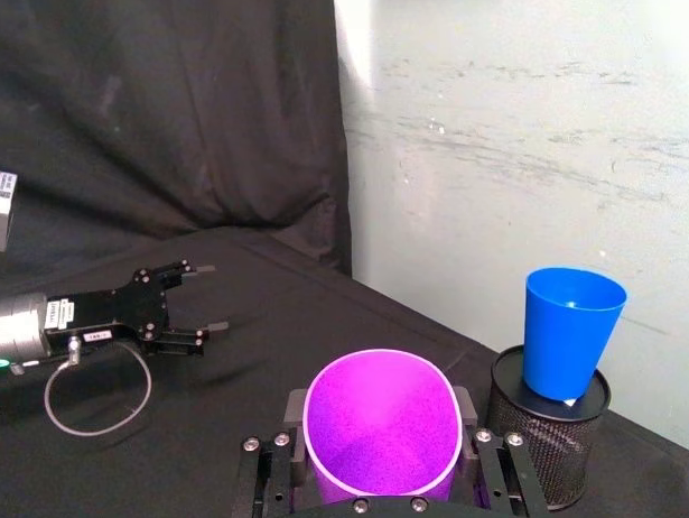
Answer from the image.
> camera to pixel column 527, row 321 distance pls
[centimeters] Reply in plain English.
Its depth is about 31.0 cm.
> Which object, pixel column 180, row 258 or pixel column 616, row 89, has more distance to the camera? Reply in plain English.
The more distant is pixel column 180, row 258.
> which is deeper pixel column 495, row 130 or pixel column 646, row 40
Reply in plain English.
Pixel column 495, row 130 is further away.
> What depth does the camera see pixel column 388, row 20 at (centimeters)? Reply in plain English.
82.8 cm, roughly.
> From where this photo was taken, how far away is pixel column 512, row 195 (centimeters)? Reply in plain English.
73.3 cm from the camera.
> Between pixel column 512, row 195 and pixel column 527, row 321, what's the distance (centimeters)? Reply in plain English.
Just about 47.4 cm.
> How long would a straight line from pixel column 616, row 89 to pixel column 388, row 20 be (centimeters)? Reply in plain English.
Just about 43.9 cm.
